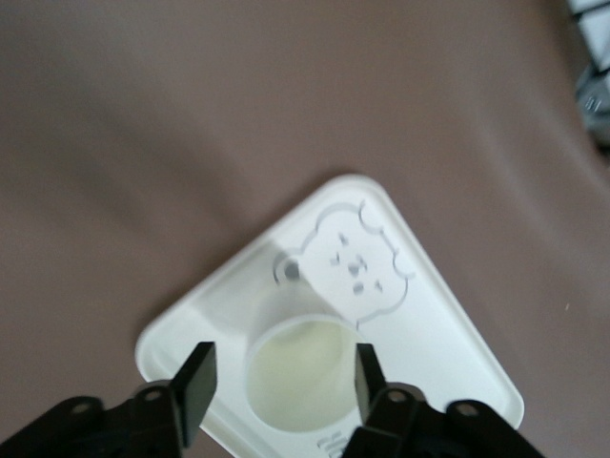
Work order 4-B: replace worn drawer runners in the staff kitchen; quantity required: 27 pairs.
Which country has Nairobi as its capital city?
Kenya
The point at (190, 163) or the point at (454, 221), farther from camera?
the point at (454, 221)
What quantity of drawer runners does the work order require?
27 pairs
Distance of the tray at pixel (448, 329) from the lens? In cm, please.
31.6 centimetres
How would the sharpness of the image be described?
Soft and somewhat blurry
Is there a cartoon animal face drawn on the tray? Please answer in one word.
Yes
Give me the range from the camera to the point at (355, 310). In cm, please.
29.0 centimetres
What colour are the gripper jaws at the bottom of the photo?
The gripper jaws are black.
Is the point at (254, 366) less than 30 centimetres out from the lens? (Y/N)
Y
